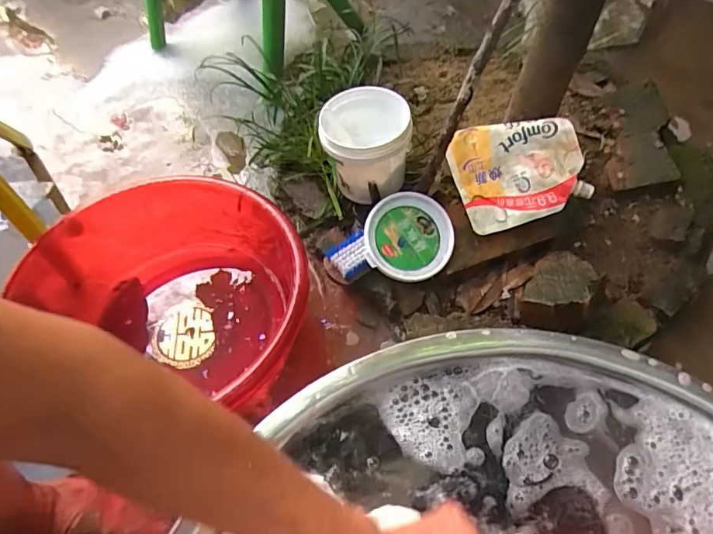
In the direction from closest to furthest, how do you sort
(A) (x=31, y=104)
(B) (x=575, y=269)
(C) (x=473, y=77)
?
(C) (x=473, y=77) < (B) (x=575, y=269) < (A) (x=31, y=104)

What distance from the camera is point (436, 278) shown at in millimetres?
653

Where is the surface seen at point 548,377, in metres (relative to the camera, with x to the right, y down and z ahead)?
(0.190, 0.110, 0.455)

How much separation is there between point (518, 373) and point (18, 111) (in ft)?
3.34

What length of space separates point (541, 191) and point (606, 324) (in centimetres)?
20.1

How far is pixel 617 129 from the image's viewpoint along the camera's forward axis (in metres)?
0.78

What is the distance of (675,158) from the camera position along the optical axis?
729 mm

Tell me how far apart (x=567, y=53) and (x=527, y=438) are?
0.50m

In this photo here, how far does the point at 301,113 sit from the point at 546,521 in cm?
67.5

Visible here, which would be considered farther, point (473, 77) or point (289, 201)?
point (289, 201)

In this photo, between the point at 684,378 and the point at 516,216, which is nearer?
the point at 684,378

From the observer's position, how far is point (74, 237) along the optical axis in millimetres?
738

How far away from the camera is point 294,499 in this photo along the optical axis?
0.28m

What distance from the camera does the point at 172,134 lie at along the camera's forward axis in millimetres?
841

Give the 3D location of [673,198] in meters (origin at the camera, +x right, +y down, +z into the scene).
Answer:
(0.494, -0.106, 0.718)

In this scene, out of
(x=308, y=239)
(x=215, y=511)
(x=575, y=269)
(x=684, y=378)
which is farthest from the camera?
(x=308, y=239)

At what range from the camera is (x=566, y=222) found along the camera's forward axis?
0.67 meters

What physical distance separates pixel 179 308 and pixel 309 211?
0.23m

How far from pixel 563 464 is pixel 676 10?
1.15m

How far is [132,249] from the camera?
2.435 ft

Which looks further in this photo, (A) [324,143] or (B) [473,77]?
(A) [324,143]

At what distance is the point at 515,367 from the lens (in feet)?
1.50

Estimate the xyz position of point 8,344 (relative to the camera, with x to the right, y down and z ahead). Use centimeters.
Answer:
(-15.9, 3.6, 22.1)
